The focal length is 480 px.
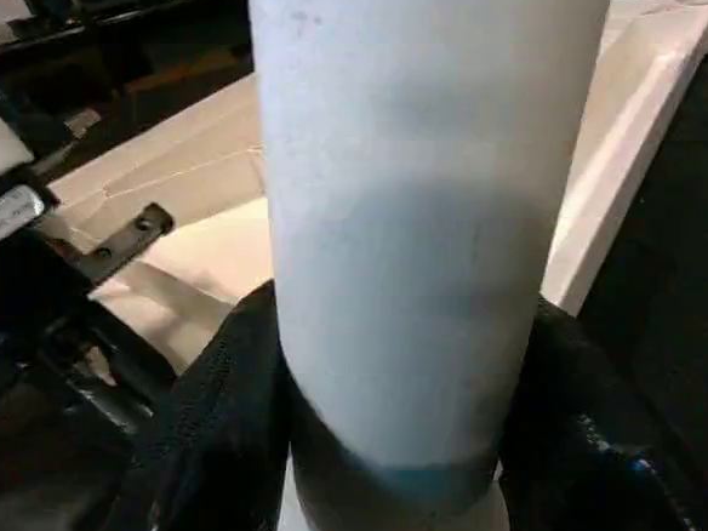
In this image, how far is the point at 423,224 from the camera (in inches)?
2.36

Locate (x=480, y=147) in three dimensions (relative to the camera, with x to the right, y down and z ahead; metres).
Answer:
(0.015, -0.014, 0.056)

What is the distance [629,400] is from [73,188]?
356 millimetres

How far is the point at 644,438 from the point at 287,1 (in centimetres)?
6.9

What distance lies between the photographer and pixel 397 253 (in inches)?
2.44

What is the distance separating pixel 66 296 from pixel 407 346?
0.565ft

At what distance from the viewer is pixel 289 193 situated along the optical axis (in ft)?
0.22

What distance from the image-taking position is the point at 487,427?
0.256 feet

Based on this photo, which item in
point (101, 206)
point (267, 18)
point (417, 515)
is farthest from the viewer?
point (101, 206)

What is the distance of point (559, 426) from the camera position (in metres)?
0.07

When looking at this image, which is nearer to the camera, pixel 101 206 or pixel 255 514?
pixel 255 514

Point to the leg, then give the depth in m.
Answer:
(416, 210), 0.059 m

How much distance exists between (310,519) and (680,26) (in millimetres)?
455

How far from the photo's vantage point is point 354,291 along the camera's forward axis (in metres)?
0.07

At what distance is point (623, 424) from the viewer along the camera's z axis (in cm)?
6.3

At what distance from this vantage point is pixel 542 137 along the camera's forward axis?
0.191 feet

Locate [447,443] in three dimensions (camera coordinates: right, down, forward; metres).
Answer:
(0.015, 0.028, 0.075)

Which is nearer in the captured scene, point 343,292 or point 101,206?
point 343,292
